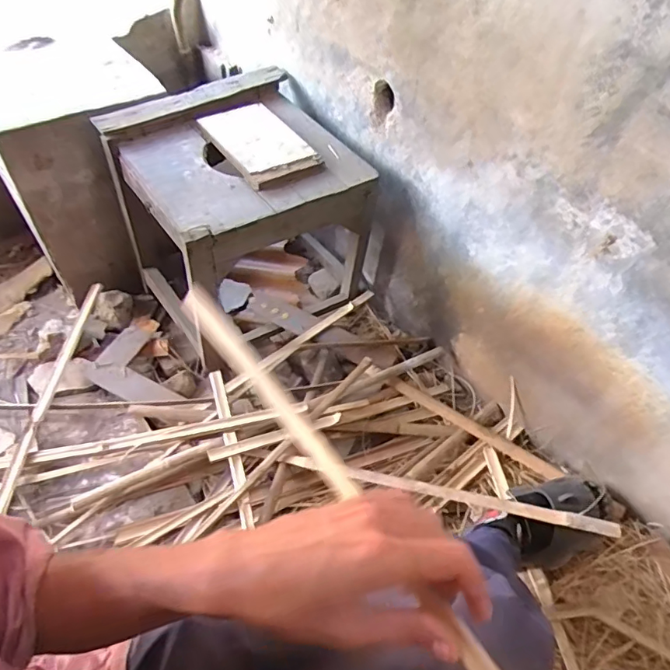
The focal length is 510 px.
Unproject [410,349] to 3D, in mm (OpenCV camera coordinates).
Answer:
(182, 35, 1245)

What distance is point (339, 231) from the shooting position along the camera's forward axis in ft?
4.664

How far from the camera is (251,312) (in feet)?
4.287

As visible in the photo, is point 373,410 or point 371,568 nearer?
point 371,568

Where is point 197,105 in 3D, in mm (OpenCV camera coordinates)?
(-299, -497, 1111)

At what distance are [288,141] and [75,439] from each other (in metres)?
0.759

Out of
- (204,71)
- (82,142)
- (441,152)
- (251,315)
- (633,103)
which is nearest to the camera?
(633,103)

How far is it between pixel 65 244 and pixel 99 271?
0.097 metres

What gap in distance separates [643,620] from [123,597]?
887 millimetres

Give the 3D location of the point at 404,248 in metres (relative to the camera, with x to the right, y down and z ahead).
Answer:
(0.159, -0.198, 1.171)

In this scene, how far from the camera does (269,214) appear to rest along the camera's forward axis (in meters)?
0.948

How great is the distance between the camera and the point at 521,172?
0.837 meters

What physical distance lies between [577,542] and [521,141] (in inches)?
27.65

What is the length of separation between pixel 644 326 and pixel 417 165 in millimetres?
507

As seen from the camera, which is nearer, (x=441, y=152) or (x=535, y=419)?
(x=441, y=152)

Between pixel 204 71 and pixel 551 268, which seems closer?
pixel 551 268

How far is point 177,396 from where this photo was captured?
1.099 metres

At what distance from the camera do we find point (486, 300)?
1030 millimetres

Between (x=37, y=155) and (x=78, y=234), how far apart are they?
206mm

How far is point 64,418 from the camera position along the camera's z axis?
107.9 centimetres

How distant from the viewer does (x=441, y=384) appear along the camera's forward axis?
1200mm

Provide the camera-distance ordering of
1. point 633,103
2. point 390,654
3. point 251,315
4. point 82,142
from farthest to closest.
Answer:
1. point 251,315
2. point 82,142
3. point 633,103
4. point 390,654

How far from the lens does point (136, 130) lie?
3.499ft
